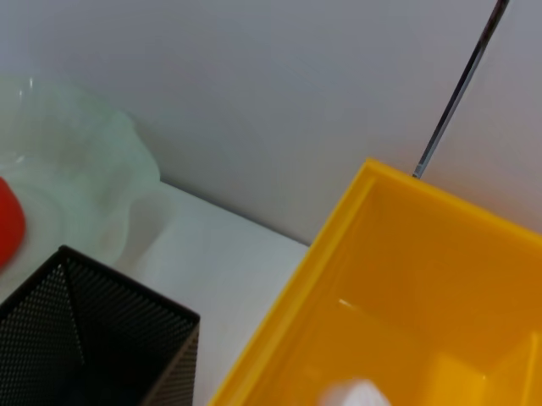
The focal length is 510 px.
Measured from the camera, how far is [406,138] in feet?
0.977

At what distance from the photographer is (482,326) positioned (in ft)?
1.047

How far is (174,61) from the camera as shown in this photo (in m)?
0.344

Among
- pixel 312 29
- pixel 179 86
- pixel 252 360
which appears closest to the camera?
pixel 252 360

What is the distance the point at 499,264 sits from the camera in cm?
28.8

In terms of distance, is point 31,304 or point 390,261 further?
point 390,261

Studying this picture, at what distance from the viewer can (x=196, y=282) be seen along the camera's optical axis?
0.355 m

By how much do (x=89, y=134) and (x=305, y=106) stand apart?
0.172m

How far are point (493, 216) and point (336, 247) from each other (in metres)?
0.088

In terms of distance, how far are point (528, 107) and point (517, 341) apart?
0.142 m

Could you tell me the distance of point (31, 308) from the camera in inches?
8.69

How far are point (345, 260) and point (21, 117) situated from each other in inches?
10.49

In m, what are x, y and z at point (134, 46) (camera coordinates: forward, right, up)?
(0.351, -0.097, 0.107)

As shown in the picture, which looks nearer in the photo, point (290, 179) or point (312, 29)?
point (312, 29)

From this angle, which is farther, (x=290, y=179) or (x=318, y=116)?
(x=290, y=179)

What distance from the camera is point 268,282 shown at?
0.365 meters

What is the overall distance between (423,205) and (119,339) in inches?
6.91

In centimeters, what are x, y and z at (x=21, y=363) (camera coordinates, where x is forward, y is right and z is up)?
(23.2, -11.4, -7.1)

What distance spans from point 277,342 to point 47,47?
30.0 cm

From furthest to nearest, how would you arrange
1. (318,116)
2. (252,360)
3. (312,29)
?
(318,116) → (312,29) → (252,360)

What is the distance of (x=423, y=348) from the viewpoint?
346 mm

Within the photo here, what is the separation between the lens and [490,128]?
273 millimetres

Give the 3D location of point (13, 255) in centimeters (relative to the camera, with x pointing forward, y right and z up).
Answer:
(34.3, -17.4, -3.4)
